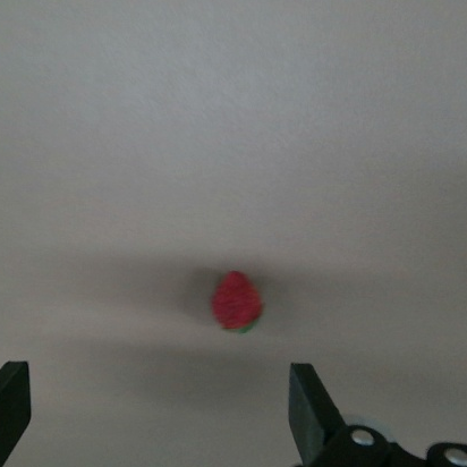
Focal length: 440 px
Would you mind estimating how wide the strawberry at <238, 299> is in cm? 3.2
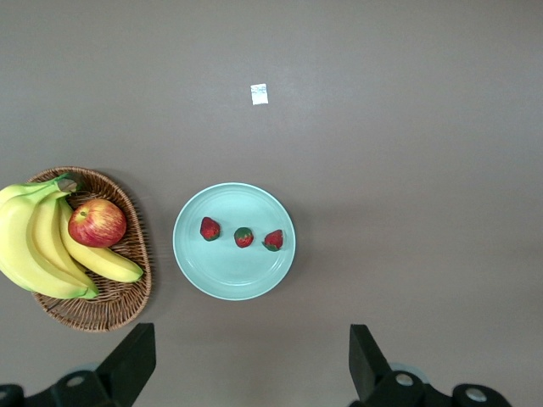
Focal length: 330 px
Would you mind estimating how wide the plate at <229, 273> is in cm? 20.0
